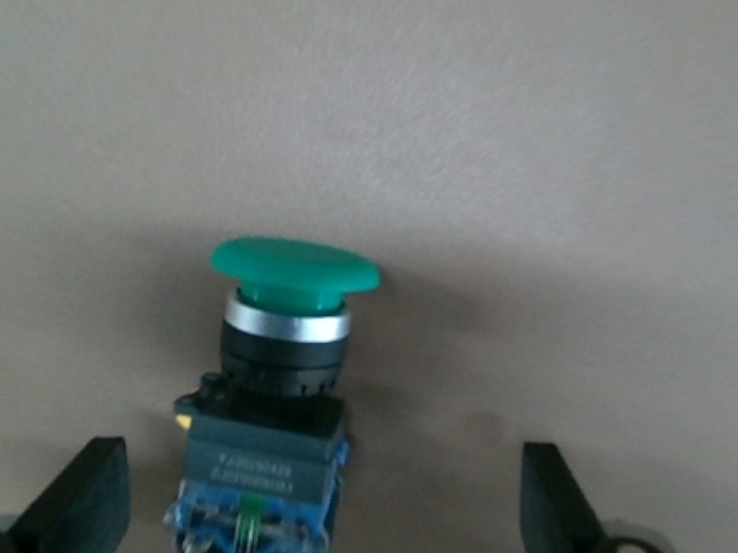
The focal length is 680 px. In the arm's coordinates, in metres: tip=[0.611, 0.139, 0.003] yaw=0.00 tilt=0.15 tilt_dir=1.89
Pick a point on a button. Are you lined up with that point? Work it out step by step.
Button: at (270, 385)
Going straight down, the gripper lands at: (330, 459)
Offset right in the picture ≈ -0.011 m
Offset up in the picture ≈ 0.022 m
Picture right, in the arm's axes = (cos(yaw), sin(yaw)) = (cos(0.00), sin(0.00)) = (1.000, 0.000)
Picture up, in the arm's axes = (-sin(yaw), cos(yaw)) = (0.000, 1.000)
Move = offset right × picture right + offset up × picture up = -0.011 × (1.000, 0.000) + 0.022 × (0.000, 1.000) = (-0.011, 0.022) m
Goal = tip + move = (0.611, 0.139) + (-0.011, 0.022) = (0.600, 0.161) m
Distance to move = √((-0.011)² + 0.022²) = 0.025 m
Lined up (within 0.02 m)? 0.025 ≥ 0.02, so no
